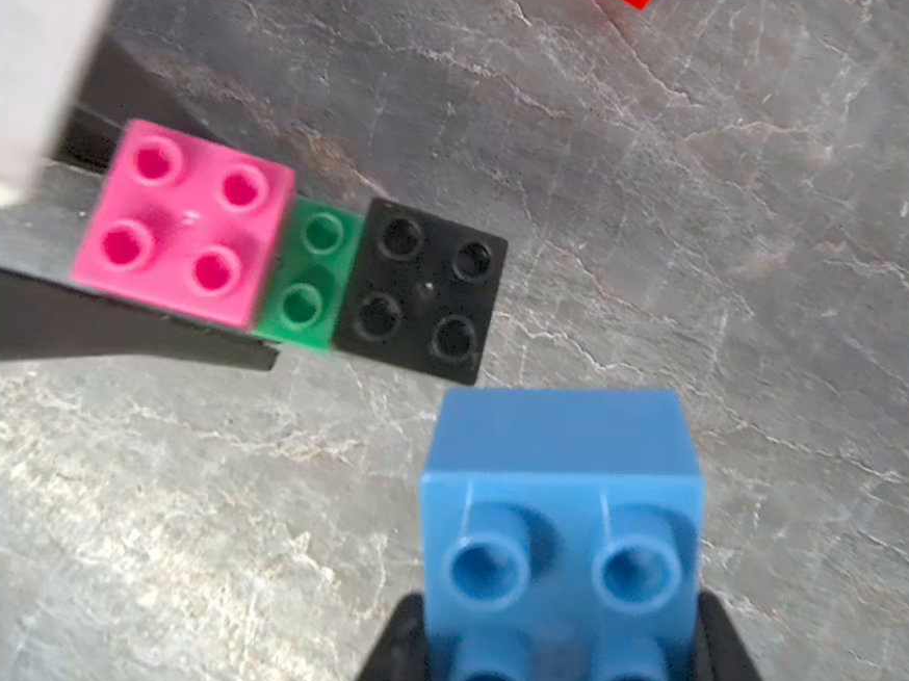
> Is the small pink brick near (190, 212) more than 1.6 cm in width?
yes
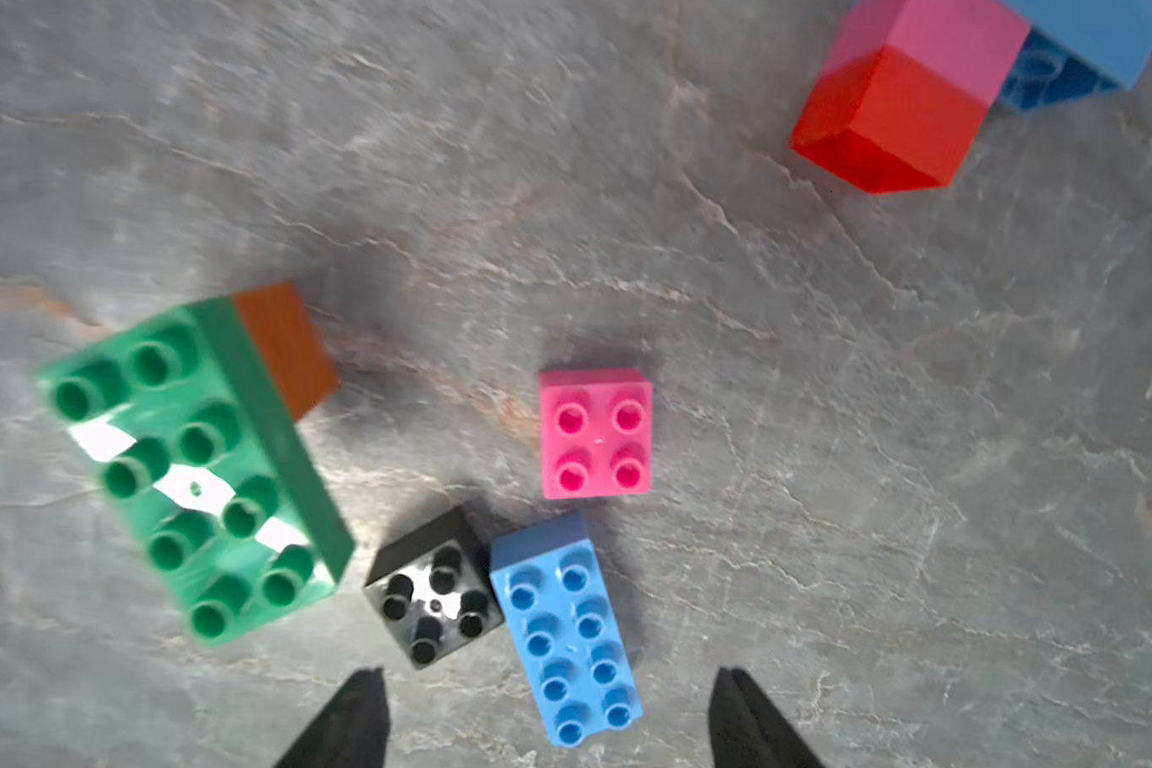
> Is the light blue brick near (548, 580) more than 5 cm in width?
no
